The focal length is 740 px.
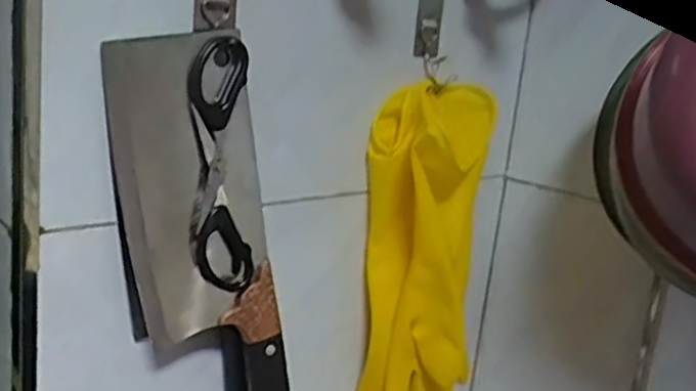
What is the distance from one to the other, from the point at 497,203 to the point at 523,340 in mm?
133

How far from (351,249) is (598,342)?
24.3 centimetres

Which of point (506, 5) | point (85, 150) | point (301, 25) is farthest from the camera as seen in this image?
point (506, 5)

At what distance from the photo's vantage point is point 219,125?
43.8 centimetres

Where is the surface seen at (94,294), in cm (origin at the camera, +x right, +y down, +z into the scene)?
(-15.1, 5.9, 44.1)

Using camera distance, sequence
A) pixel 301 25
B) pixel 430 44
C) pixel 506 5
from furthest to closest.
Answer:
pixel 506 5 → pixel 430 44 → pixel 301 25

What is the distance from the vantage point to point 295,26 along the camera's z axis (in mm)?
518

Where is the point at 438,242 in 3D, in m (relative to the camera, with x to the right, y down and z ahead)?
(0.068, 0.035, 0.561)

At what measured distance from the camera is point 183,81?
1.404ft

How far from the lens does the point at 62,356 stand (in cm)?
43.5

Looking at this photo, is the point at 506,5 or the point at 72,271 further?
the point at 506,5

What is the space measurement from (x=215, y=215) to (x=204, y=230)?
12 millimetres

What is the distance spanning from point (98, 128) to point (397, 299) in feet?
0.898

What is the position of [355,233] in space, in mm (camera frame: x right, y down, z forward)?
(6, 30, 578)

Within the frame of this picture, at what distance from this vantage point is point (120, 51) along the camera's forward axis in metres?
0.410

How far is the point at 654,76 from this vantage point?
444 millimetres

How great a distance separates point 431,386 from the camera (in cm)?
60.7

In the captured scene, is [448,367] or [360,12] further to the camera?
[448,367]

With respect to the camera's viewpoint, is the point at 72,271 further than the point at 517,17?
No

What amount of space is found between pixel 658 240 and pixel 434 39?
225 millimetres

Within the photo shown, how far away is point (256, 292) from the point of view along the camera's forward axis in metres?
0.478

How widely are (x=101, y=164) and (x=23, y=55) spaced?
73 millimetres

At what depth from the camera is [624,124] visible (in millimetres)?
502
